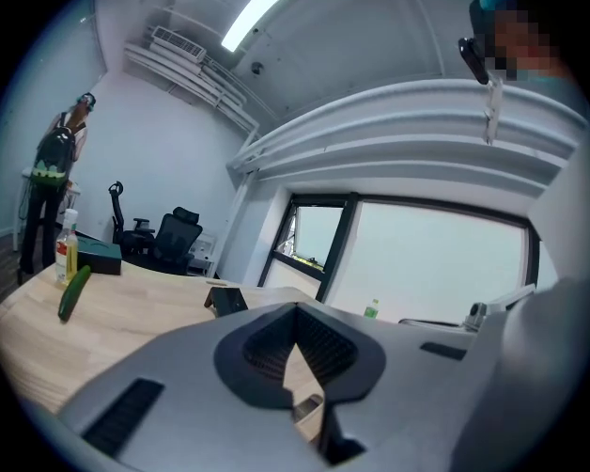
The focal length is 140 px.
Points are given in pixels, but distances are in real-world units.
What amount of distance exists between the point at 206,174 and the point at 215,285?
209.1 centimetres

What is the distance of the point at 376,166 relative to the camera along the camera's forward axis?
38.65 inches

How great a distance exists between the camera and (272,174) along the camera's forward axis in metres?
1.990

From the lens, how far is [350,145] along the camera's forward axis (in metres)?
1.035

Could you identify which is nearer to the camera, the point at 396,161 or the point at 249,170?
the point at 396,161

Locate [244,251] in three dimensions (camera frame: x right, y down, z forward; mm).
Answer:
(-670, 208, 1826)

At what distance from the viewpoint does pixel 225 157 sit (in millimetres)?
2105

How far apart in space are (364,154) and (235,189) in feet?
6.987

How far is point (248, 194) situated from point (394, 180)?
2067mm

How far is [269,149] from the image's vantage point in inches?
62.68

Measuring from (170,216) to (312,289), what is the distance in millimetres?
1829

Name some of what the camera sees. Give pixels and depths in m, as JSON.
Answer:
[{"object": "phone", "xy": [225, 299], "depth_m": 0.426}]

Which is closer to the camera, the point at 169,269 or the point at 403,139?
the point at 403,139

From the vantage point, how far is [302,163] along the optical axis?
1.538 metres

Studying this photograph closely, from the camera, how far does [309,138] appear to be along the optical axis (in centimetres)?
108.5

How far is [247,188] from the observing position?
2056 millimetres

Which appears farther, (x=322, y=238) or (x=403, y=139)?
(x=322, y=238)

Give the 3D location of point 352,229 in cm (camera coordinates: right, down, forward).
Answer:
(54.4, -5.7, 128.4)
